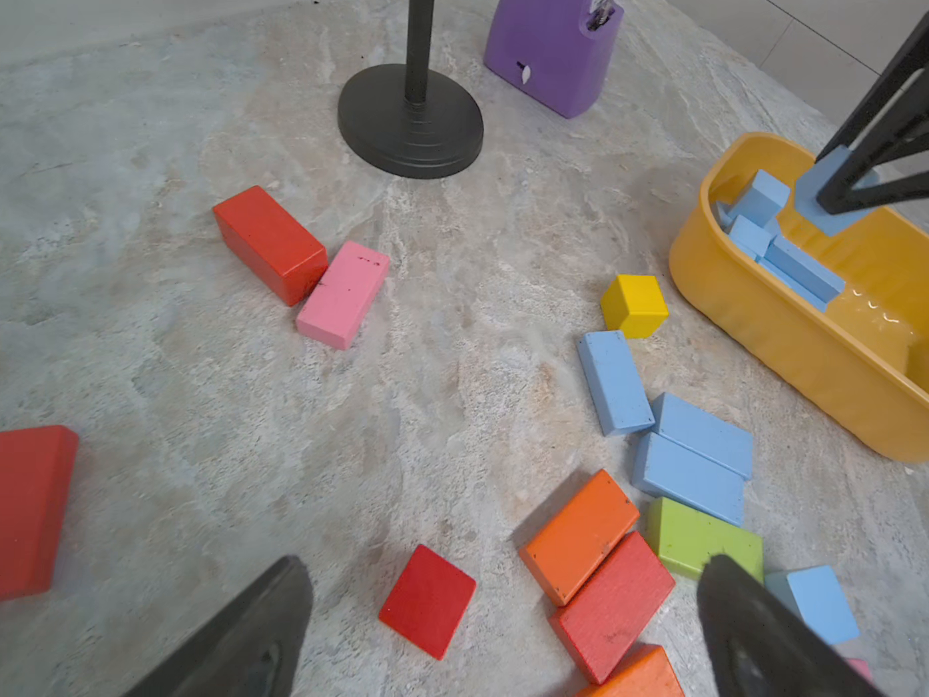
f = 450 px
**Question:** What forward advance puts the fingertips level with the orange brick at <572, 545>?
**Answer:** 8.0 cm ahead.

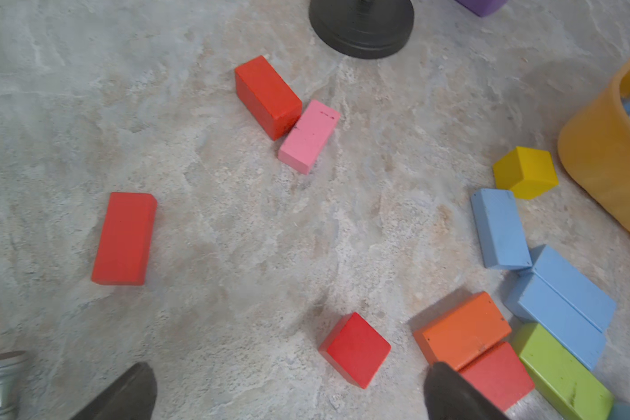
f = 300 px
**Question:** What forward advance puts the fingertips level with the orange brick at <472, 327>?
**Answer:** 7.9 cm ahead.

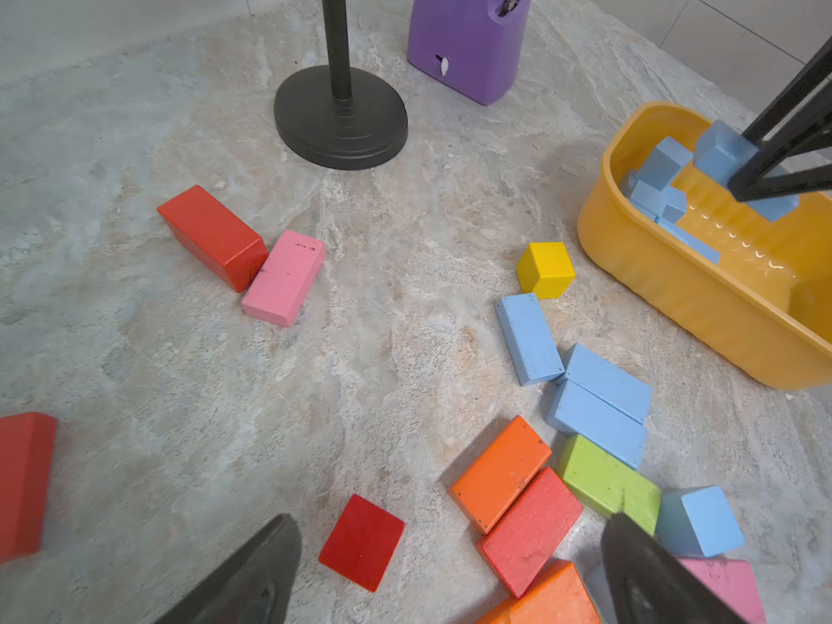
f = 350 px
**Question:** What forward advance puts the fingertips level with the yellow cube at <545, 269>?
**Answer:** 17.0 cm ahead.

